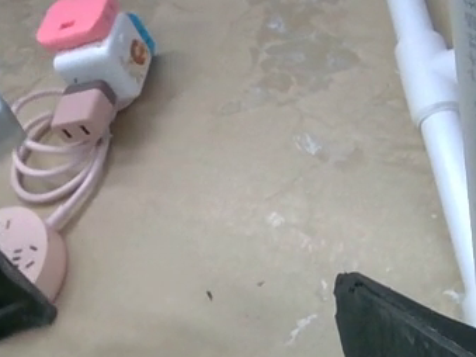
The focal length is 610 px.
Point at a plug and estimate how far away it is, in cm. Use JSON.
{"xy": [82, 117], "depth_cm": 48.1}
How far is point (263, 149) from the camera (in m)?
0.457
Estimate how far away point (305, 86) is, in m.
0.472
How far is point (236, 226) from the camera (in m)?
0.430
